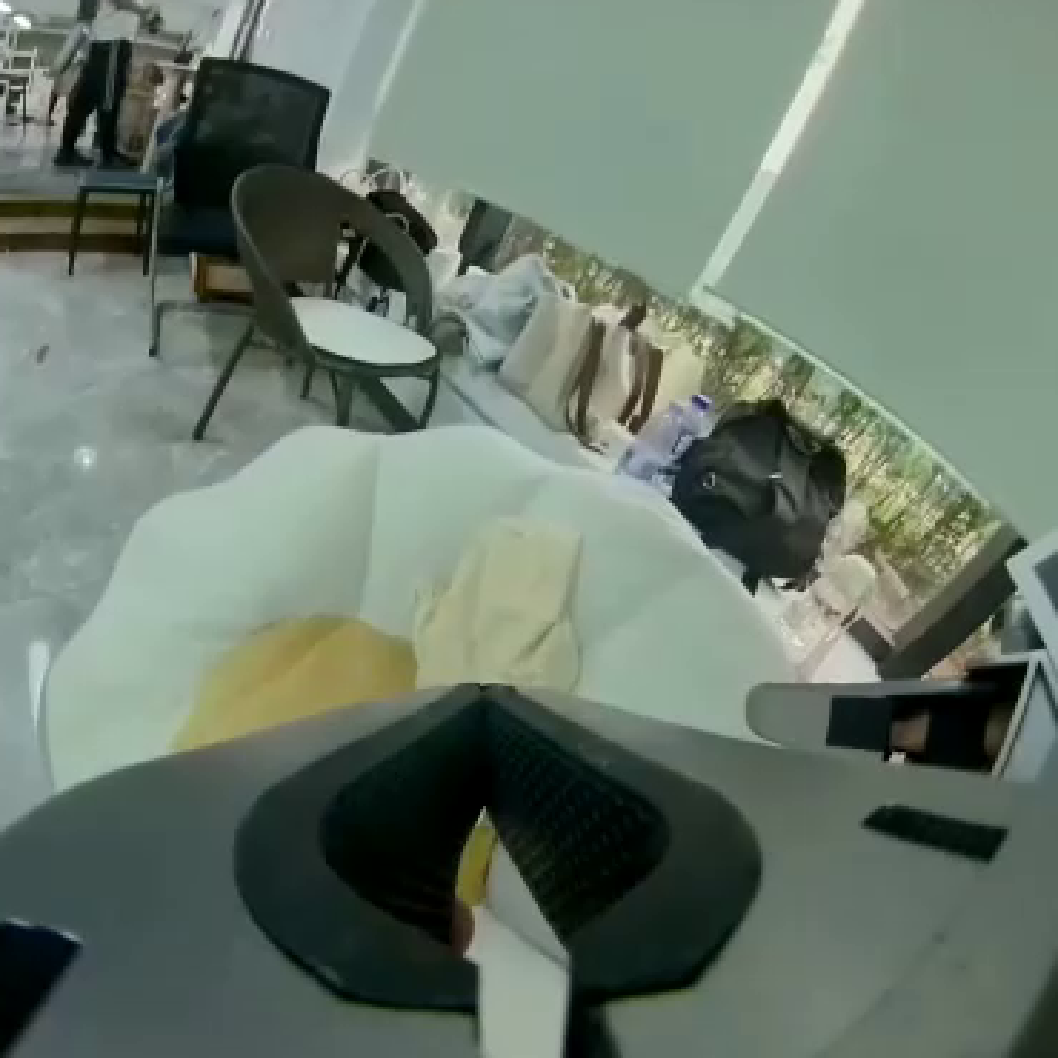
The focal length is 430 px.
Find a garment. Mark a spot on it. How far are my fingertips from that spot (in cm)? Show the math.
Where the fingertips would meet: pixel (500, 683), depth ≈ 11.0 cm
Garment: pixel (504, 596), depth ≈ 49.4 cm
Forward = object depth − fingertip depth = 49.4 − 11.0 = 38.4 cm
Right of the fingertips ≈ 3.1 cm
Down from the fingertips ≈ 7.7 cm
Distance = √(forward² + right² + down²) = √(38.4² + 3.1² + 7.7²) = 39.3 cm
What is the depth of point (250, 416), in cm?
115.1
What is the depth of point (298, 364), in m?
1.470
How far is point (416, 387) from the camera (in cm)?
126.9
